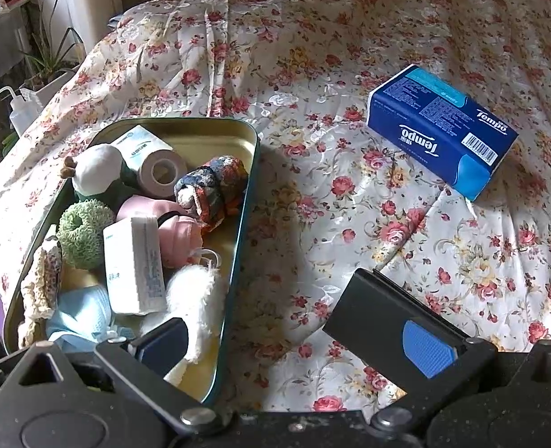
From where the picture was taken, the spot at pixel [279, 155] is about 366 mm away.
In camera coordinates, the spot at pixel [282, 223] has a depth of 327 mm.
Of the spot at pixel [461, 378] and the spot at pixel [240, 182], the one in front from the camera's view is the spot at pixel [461, 378].
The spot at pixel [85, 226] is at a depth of 246 mm.
